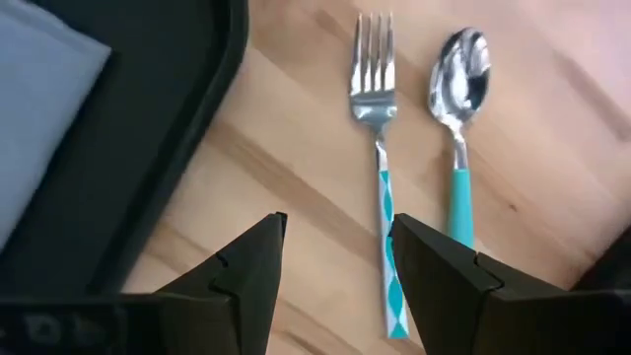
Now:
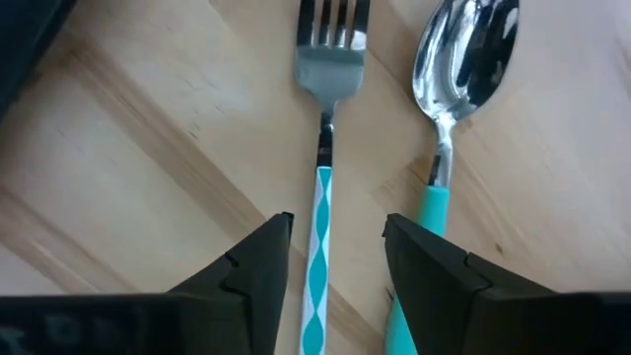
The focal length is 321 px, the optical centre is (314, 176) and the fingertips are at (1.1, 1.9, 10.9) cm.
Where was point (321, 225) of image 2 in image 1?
[388, 209]
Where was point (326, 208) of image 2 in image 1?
[389, 197]
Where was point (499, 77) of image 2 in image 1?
[486, 90]
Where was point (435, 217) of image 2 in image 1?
[461, 192]
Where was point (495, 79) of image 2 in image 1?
[484, 92]
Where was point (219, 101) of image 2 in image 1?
[304, 139]
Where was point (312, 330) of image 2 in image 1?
[394, 289]
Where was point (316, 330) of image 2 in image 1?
[397, 289]
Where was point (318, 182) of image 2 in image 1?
[380, 181]
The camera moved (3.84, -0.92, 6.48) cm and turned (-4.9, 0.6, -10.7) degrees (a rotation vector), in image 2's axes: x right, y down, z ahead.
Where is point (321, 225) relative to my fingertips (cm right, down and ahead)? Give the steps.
Same point in image 1: (388, 209)
Lens distortion: small
With the camera's turn undone = (388, 209) rotated by (4.9, -0.6, 10.7) degrees = (379, 194)
Parallax in x = 379 - 321 = 58 px
Pixels from centre = 379 - 314 = 65 px
Depth = (focal length * move right - pixels from centre * move ahead) / parallax = (321 * 3.84 - 65 * 6.48) / 58 = (1232.64 - 421.2) / 58 = 811.44 / 58 = 14.0 cm
Right of the camera = (x - centre x) * depth / focal length = (321 - 314) * 14.0 / 321 = 0.3 cm
Down from the camera = (y - centre y) * depth / focal length = (225 - 176) * 14.0 / 321 = 2.1 cm
Offset = (right, down, depth) - fingertips = (0.3, 2.1, 14.0) - (1.1, 1.9, 10.9) = (-0.8, 0.2, 3.1) cm
Between the fingers? no
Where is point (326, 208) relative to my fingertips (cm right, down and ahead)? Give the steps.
Same point in image 1: (389, 197)
Lens distortion: small
With the camera's turn undone = (389, 197) rotated by (4.9, -0.6, 10.7) degrees = (383, 183)
Parallax in x = 383 - 326 = 57 px
Pixels from centre = 383 - 314 = 69 px
Depth = (focal length * move right - pixels from centre * move ahead) / parallax = (321 * 3.84 - 69 * 6.48) / 57 = (1232.64 - 447.12) / 57 = 785.52 / 57 = 13.8 cm
Right of the camera = (x - centre x) * depth / focal length = (326 - 314) * 13.8 / 321 = 0.5 cm
Down from the camera = (y - centre y) * depth / focal length = (208 - 176) * 13.8 / 321 = 1.4 cm
Offset = (right, down, depth) - fingertips = (0.5, 1.4, 13.8) - (1.1, 1.9, 10.9) = (-0.6, -0.5, 2.9) cm
Between the fingers? no
